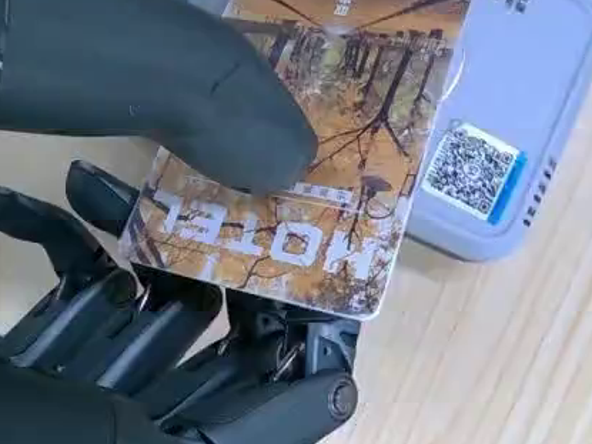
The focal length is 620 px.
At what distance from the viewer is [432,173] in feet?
0.605

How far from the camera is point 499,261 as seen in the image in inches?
7.84

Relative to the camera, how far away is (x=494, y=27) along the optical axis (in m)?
0.187

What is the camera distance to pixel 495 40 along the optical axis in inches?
7.35

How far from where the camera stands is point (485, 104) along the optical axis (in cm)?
18.6

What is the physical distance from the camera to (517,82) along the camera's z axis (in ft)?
0.613

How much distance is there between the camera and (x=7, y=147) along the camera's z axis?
0.657 feet
